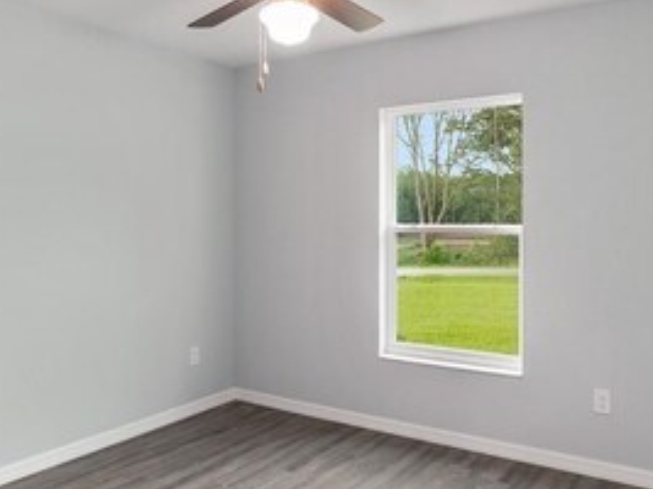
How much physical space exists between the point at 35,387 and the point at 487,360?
257 centimetres

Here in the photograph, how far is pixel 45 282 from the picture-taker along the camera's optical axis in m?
3.47

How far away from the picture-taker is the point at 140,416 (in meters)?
4.03

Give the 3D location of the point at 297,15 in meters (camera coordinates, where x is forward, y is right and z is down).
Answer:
(2.18, -0.10, -0.80)

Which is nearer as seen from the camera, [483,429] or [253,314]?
[483,429]

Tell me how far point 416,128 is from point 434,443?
1.96m

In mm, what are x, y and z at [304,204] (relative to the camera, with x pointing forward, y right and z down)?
(4393, -158, -285)

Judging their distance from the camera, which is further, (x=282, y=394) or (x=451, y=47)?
(x=282, y=394)

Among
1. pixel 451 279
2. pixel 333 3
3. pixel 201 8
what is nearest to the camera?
pixel 333 3

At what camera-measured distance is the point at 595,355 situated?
11.1 ft

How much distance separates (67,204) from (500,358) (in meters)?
2.67

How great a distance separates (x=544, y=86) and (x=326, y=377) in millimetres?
2299

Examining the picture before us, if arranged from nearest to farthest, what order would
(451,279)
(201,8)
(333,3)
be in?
1. (333,3)
2. (201,8)
3. (451,279)

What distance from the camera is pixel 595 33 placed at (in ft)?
10.9

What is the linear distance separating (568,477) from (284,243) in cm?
227

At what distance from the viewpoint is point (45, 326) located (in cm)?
346

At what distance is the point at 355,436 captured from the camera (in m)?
4.03

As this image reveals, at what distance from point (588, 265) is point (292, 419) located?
216 cm

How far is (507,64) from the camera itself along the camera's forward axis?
142 inches

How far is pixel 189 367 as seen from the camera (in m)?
4.39

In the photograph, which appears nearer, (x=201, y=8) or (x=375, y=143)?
(x=201, y=8)

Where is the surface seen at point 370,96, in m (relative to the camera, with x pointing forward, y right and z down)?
(4.09, 0.28, -0.96)

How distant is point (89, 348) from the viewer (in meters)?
3.69
